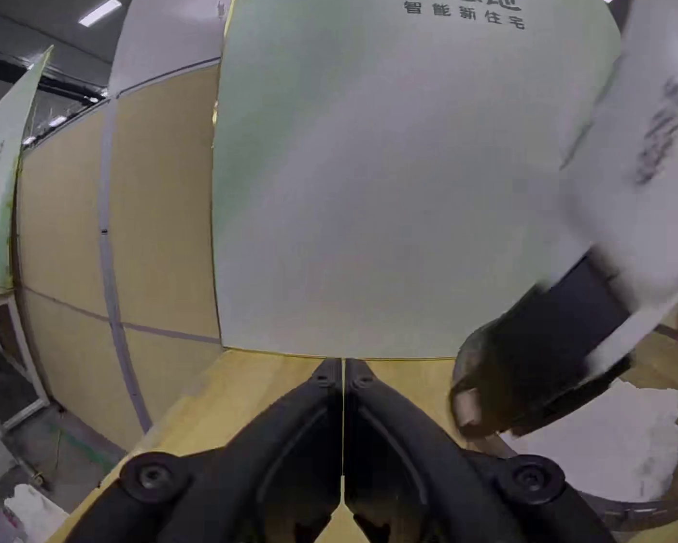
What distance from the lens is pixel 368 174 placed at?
0.48 metres

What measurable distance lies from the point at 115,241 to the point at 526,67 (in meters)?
1.10

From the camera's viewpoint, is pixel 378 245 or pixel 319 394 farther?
pixel 378 245

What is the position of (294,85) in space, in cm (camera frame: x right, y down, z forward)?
(-9.1, -37.1, 46.3)

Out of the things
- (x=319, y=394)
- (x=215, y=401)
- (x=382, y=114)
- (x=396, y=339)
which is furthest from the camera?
(x=396, y=339)

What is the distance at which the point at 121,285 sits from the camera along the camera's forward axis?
607 millimetres

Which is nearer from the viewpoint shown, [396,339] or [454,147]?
[454,147]

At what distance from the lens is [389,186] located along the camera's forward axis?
1.577 ft

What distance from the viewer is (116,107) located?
0.52 m

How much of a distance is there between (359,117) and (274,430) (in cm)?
51.9

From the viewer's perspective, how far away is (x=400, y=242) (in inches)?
19.55

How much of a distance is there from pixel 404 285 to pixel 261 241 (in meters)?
0.29

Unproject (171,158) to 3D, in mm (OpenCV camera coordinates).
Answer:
(-391, -251, 523)

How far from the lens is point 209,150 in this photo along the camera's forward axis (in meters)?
0.51

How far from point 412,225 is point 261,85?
0.42 metres

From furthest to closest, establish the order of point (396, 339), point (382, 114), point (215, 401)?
point (396, 339), point (382, 114), point (215, 401)

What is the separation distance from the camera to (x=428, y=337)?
52.3 centimetres

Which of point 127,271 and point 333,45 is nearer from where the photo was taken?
point 333,45

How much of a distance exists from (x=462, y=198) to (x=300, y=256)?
327mm

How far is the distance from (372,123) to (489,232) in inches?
12.04

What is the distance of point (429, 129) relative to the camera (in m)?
0.45

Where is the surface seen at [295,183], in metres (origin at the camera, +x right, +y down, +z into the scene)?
(-0.084, -0.167, 0.499)

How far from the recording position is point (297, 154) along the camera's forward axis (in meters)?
0.49
